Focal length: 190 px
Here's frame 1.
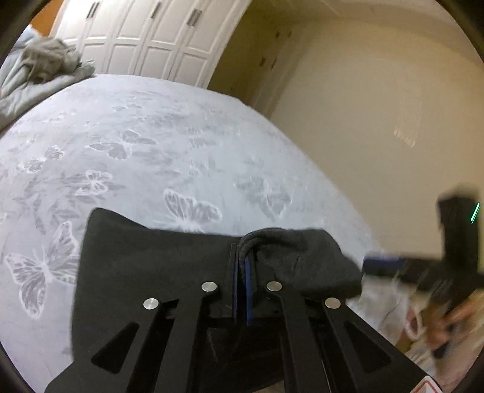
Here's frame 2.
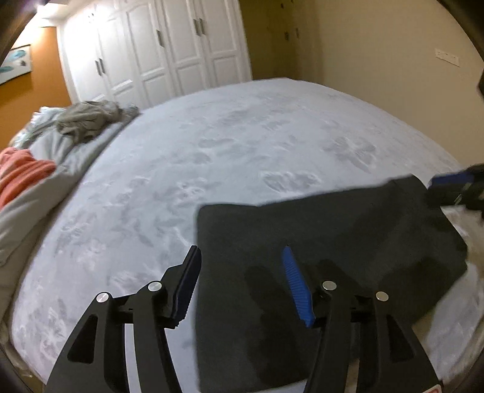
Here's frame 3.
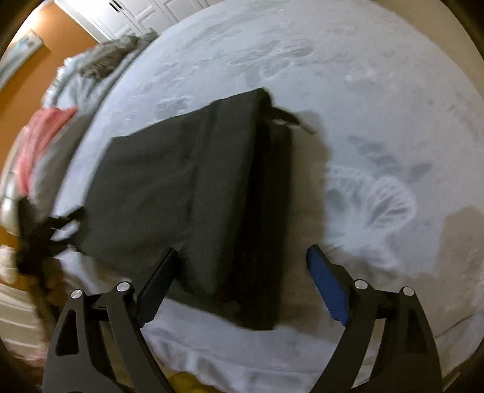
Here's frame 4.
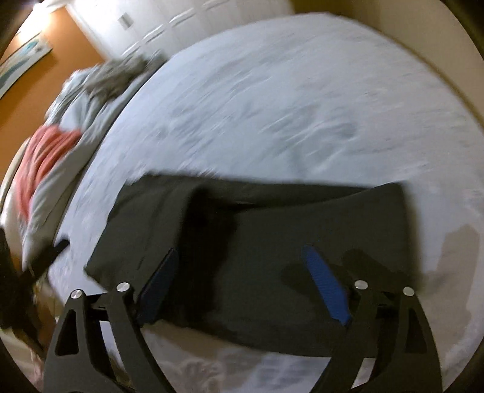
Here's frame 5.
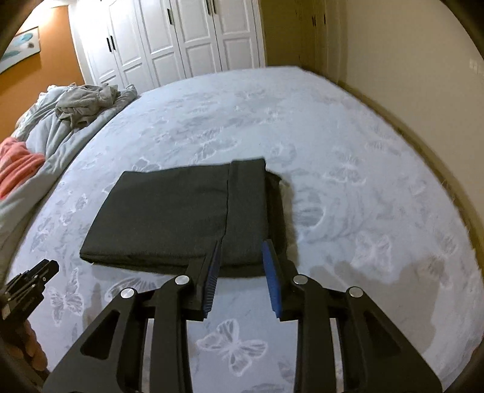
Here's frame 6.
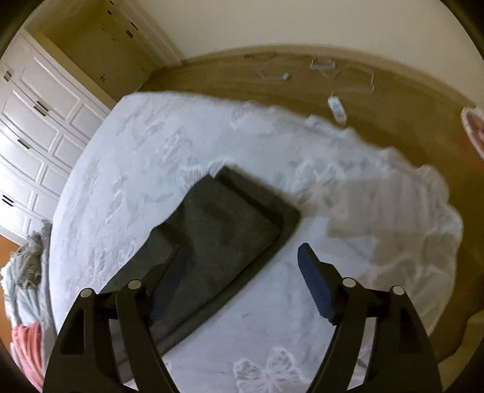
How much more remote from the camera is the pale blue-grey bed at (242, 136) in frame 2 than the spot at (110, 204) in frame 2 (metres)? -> roughly 0.12 m
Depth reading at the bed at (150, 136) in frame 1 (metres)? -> roughly 0.41 m
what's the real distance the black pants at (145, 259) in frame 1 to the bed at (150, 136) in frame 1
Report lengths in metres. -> roughly 0.36 m
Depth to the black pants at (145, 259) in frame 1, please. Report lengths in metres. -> roughly 0.17 m
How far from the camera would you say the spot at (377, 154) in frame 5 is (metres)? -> roughly 0.34 m
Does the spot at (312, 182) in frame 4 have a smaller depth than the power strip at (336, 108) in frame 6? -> yes
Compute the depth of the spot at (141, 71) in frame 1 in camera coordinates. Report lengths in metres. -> roughly 1.45 m
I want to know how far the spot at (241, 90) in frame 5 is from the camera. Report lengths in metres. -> roughly 0.73 m
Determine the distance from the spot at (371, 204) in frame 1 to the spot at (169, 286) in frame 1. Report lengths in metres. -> roughly 1.85 m
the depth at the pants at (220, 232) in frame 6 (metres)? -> roughly 0.18 m
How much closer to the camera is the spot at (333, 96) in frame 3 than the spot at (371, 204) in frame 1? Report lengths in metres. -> 1.31 m
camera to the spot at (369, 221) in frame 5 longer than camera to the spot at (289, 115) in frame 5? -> no
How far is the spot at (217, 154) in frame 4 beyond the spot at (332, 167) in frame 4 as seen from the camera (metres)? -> roughly 0.08 m
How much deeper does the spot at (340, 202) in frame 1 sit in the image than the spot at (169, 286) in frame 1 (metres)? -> roughly 0.43 m
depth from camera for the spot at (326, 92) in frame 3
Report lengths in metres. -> roughly 0.18 m
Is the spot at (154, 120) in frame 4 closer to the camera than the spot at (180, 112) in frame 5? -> yes
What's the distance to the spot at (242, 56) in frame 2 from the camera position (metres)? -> roughly 1.73 m
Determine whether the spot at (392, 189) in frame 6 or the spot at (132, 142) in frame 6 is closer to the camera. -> the spot at (392, 189) in frame 6
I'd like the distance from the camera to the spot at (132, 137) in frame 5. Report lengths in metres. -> roughly 0.57 m
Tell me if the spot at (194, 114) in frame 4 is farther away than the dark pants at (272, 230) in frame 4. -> yes
